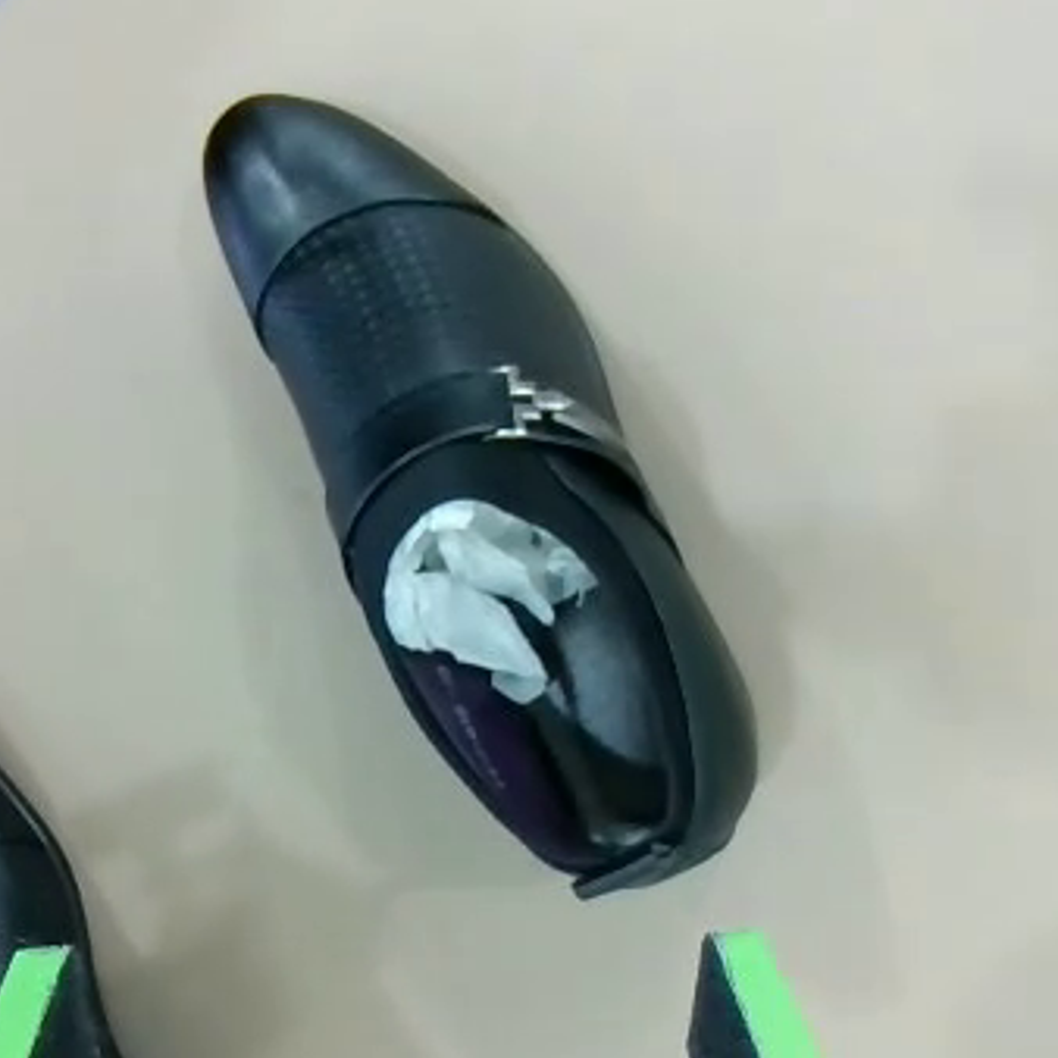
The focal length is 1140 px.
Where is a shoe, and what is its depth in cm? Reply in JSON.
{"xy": [568, 674], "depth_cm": 28.0}
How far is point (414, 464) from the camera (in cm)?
27.8
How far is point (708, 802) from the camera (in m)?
0.280
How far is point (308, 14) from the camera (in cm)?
35.8
